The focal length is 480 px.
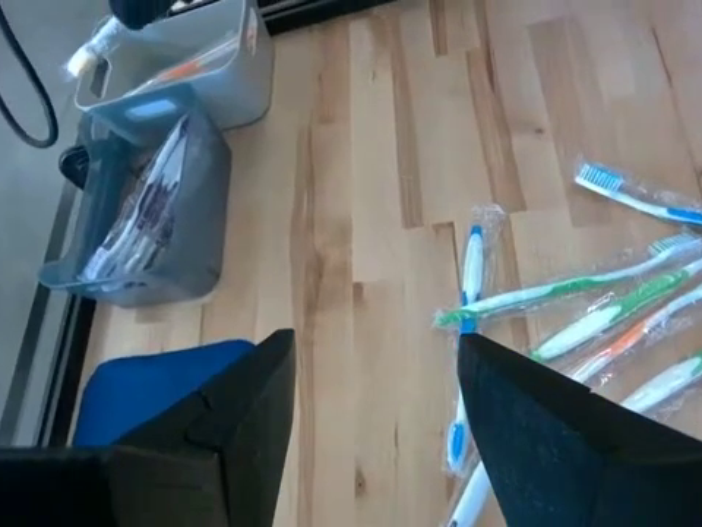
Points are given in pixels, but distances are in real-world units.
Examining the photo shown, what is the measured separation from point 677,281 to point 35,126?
2451mm

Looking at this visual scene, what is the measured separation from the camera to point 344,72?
495 millimetres

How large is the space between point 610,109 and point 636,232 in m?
0.113

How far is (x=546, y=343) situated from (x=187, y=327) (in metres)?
0.301

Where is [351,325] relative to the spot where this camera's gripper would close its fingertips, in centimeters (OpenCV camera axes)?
(-0.6, 3.0, 27.4)

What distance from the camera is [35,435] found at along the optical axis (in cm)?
40.8

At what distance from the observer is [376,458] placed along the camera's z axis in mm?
338

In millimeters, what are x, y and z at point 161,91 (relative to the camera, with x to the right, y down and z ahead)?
(-182, -164, 447)

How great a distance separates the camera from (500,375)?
0.084m

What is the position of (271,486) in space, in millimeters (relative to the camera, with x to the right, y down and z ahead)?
(-14, 40, 84)

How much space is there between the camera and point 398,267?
39.2 centimetres

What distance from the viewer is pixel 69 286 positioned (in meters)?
0.387

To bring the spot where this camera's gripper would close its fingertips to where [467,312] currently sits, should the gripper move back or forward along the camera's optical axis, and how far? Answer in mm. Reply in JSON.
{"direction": "forward", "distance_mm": 240}

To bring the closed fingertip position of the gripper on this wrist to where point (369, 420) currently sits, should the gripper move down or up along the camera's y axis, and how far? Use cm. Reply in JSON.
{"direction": "down", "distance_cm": 9.6}

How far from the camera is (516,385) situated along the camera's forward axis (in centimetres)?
7.9

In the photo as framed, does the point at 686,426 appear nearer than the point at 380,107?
Yes

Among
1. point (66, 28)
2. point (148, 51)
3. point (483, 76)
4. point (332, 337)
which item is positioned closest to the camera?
point (332, 337)

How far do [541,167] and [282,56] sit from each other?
1.025ft

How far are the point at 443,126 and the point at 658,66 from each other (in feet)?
0.580

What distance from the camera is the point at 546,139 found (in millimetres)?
398

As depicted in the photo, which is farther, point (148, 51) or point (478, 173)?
point (148, 51)

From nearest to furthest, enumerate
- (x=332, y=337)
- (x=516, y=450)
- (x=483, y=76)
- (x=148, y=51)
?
(x=516, y=450)
(x=332, y=337)
(x=483, y=76)
(x=148, y=51)

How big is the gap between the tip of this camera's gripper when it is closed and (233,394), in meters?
0.044

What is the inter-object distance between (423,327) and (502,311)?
0.059m

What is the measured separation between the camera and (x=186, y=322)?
0.430 m

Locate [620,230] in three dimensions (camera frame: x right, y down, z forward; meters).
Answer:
(0.197, -0.024, 0.352)

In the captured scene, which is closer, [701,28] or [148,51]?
[701,28]
